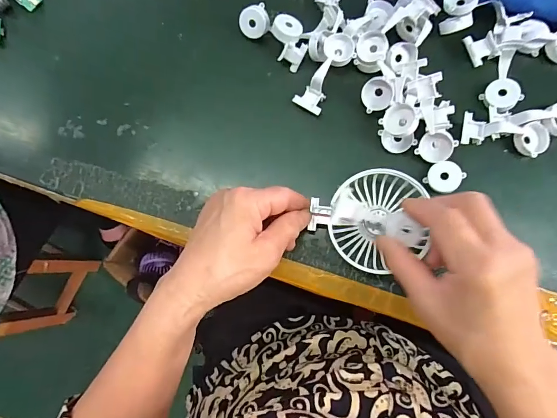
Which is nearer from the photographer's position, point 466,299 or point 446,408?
point 466,299

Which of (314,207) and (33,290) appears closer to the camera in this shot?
(314,207)

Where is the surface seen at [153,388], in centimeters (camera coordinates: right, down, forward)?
(-9.3, 13.3, 27.9)

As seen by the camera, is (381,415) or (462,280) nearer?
(462,280)

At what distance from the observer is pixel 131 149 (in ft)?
1.257

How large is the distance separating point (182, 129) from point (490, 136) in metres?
0.289

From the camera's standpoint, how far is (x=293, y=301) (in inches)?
18.97

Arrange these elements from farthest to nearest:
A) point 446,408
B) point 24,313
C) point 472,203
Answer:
point 24,313 > point 446,408 > point 472,203

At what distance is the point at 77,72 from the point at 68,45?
34mm

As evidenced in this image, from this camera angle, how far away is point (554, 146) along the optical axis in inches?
13.18

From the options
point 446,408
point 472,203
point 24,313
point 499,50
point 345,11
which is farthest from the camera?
point 24,313

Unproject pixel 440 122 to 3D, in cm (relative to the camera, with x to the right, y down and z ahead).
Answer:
(14.3, -7.6, 33.3)

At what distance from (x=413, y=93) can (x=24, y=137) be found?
396 mm

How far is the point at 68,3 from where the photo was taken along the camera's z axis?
0.412 metres

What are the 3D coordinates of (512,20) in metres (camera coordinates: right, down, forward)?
(0.209, -0.169, 0.337)

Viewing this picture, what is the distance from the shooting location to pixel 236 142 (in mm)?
372

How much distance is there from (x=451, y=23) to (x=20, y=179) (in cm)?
45.3

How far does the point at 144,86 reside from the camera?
0.388 m

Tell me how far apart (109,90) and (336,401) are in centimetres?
36.2

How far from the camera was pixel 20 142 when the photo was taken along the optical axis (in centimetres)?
39.7

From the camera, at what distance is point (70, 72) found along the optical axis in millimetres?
395

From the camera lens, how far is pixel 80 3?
0.410 m

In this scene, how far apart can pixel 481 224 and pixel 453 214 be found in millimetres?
18
